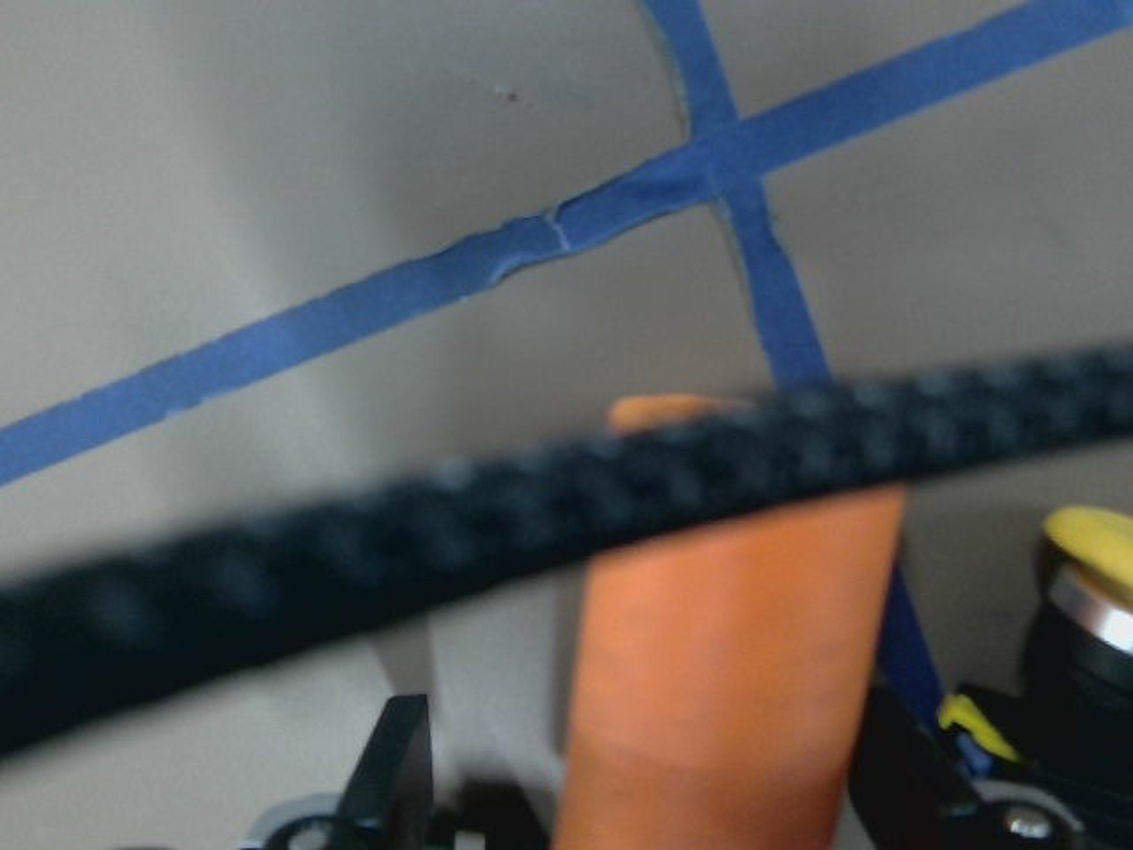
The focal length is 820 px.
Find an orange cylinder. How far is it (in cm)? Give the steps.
Location: (730, 633)
Endpoints: (580, 650), (866, 685)
Size in pixels = √((866 − 580)² + (685 − 650)²) = 288 px
Actual size ≈ 4.6 cm
Depth = focal length × actual size ÷ size in pixels = 820 × 4.6 ÷ 288 = 13.1 cm
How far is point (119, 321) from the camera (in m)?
0.156
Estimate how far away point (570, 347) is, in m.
0.154
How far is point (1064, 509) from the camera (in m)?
0.156
